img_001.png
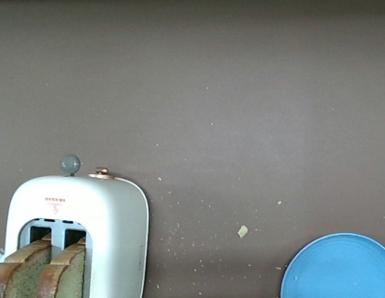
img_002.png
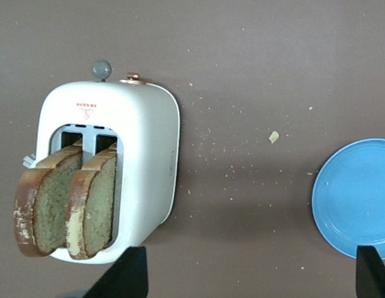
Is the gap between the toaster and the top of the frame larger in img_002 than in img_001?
no
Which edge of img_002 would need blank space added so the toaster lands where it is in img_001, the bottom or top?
top
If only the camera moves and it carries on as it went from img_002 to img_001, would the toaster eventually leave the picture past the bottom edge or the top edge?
the bottom edge
